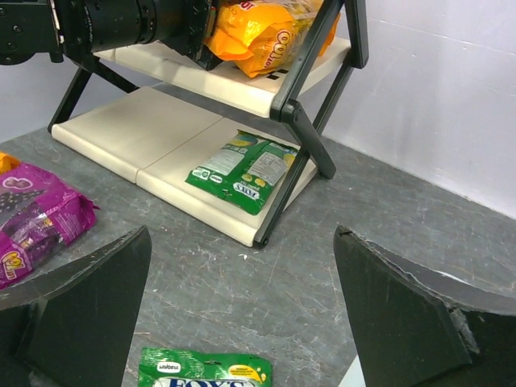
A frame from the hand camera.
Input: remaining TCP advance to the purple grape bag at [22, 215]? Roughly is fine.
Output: Estimated 7 in.
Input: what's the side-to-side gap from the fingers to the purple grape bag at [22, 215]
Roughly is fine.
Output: 11 in left.
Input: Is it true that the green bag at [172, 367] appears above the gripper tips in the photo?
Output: No.
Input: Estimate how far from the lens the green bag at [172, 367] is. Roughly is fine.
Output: 14 in, roughly.
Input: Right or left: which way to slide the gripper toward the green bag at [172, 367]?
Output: Should be left.
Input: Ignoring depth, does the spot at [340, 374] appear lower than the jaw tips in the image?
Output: Yes.
